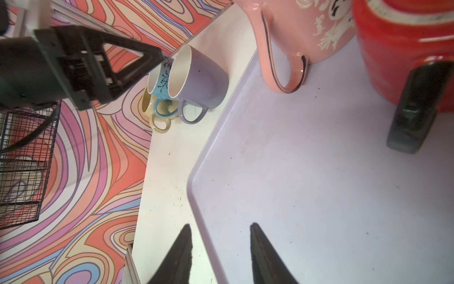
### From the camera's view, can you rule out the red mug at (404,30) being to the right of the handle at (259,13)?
no

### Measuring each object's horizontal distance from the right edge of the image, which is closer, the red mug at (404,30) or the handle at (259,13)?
the red mug

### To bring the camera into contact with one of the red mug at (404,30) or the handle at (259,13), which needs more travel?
the handle

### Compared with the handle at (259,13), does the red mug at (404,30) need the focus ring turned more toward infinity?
no

